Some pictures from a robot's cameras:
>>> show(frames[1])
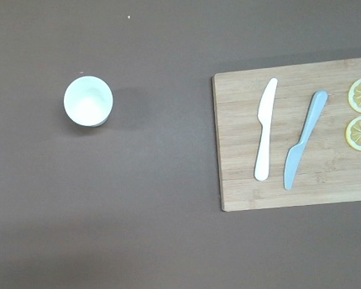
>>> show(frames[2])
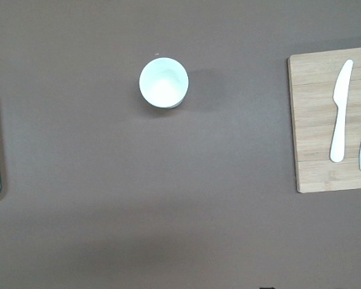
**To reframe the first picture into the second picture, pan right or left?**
left

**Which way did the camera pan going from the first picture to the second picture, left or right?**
left

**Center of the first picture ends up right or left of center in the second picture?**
right

